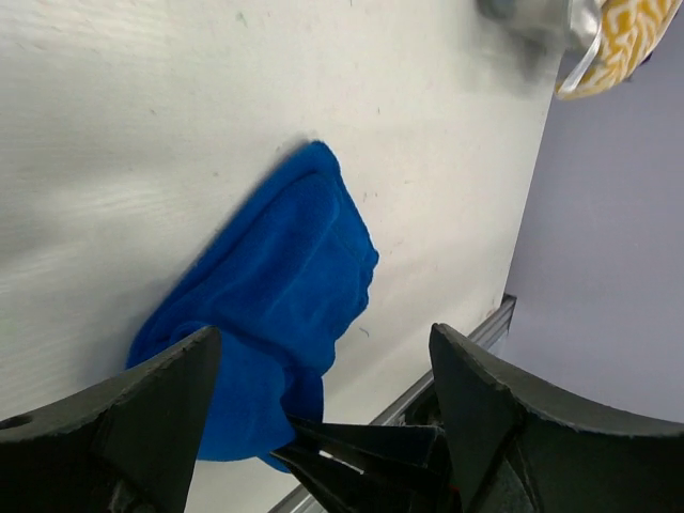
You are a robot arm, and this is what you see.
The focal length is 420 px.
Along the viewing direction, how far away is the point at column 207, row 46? 0.19 meters
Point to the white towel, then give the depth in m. I'd need a view that shows the white towel, and this one doesn't.
